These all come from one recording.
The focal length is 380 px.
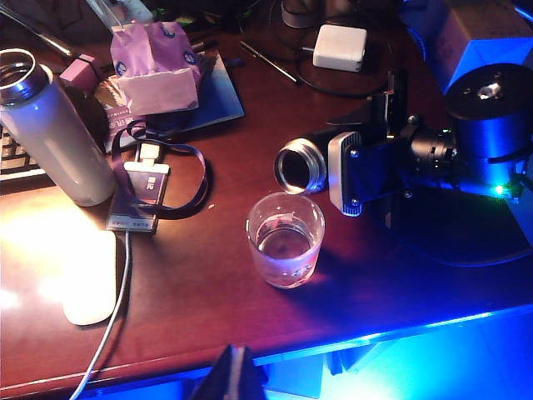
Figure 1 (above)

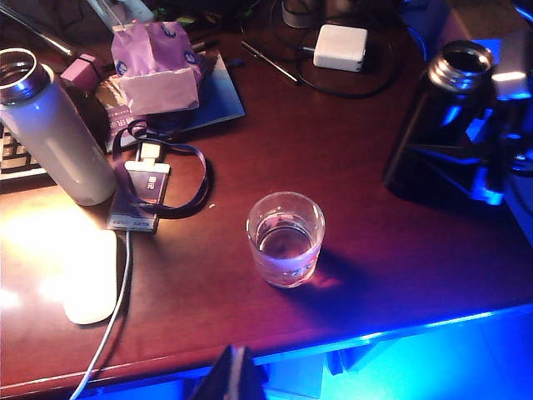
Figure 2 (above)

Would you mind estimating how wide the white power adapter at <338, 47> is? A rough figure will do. 0.08 meters
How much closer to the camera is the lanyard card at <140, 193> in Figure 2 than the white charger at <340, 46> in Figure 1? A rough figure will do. 0.11 meters
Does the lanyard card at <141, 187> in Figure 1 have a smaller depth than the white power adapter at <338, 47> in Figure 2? Yes
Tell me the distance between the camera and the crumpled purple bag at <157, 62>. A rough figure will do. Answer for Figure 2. 0.51 meters
